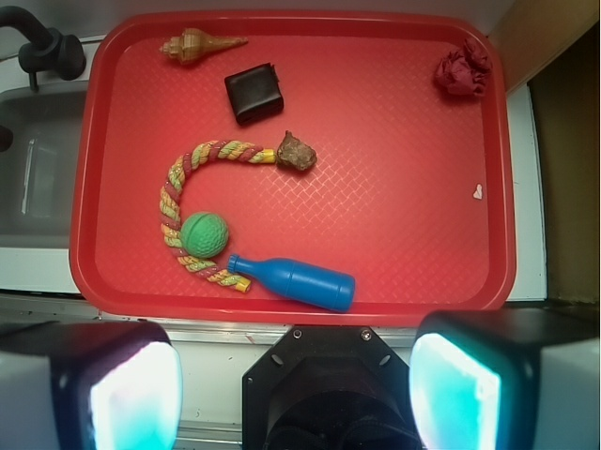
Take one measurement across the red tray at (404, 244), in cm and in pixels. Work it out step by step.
Actual size ≈ 41.4 cm
Edges: (79, 163), (511, 172)
Apparent size = sqrt((511 - 79)^2 + (172 - 163)^2) = 432 px
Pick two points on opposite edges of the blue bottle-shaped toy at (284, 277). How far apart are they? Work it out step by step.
Actual size ≈ 11.3 cm
Edges: (228, 263), (353, 296)
Apparent size = sqrt((353 - 228)^2 + (296 - 263)^2) = 129 px
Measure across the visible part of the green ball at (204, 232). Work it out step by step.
Actual size ≈ 4.0 cm
Edges: (204, 213), (204, 258)
Apparent size = 258 - 213 = 45 px
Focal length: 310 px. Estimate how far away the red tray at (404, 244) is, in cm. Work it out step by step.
Distance from the camera = focal length * actual size / apparent size = 310 * 41.4 / 432 = 29.7 cm
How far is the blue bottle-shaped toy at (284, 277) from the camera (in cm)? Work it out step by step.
Distance from the camera = focal length * actual size / apparent size = 310 * 11.3 / 129 = 27.2 cm
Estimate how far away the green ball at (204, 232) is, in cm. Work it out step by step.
Distance from the camera = focal length * actual size / apparent size = 310 * 4.0 / 45 = 27.6 cm
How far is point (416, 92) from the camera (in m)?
0.30
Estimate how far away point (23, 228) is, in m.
0.31
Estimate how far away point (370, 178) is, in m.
0.29
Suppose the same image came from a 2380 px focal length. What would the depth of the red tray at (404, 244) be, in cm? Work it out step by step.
Distance from the camera = focal length * actual size / apparent size = 2380 * 41.4 / 432 = 228.1 cm
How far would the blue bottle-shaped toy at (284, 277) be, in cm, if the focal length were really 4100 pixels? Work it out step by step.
Distance from the camera = focal length * actual size / apparent size = 4100 * 11.3 / 129 = 359.1 cm
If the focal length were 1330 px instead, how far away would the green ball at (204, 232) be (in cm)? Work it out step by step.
Distance from the camera = focal length * actual size / apparent size = 1330 * 4.0 / 45 = 118.2 cm
